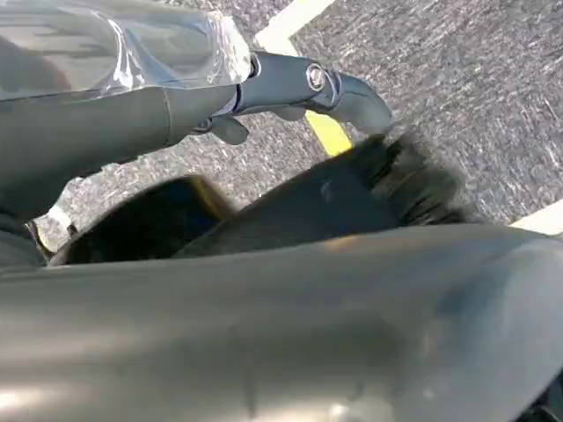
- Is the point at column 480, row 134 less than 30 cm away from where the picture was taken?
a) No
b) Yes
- a)
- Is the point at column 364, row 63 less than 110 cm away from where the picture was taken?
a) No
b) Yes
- b)
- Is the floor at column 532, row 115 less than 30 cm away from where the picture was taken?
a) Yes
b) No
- b)
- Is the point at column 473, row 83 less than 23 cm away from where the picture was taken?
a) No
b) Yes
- a)
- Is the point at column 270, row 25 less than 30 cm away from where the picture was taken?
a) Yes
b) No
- b)
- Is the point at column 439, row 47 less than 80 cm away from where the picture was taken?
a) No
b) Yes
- b)
